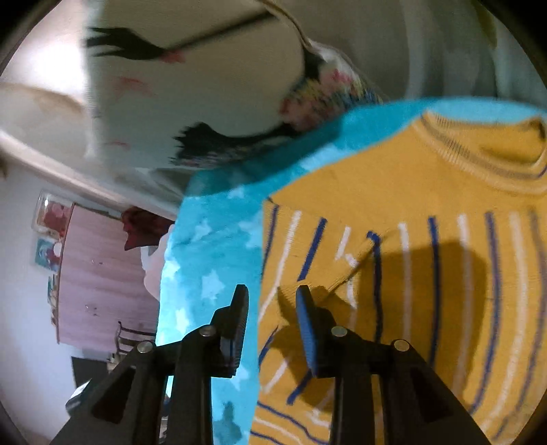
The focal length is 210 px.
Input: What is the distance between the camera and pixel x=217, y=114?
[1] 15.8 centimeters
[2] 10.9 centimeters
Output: 1
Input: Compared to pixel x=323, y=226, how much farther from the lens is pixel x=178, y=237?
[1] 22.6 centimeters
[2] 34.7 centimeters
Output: 1
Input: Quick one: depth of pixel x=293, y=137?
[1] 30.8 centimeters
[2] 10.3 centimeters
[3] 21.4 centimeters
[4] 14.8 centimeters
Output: 3
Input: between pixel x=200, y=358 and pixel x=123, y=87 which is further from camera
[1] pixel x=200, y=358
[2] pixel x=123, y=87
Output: 2
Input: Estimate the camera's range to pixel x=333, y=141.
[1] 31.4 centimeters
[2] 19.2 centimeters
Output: 2
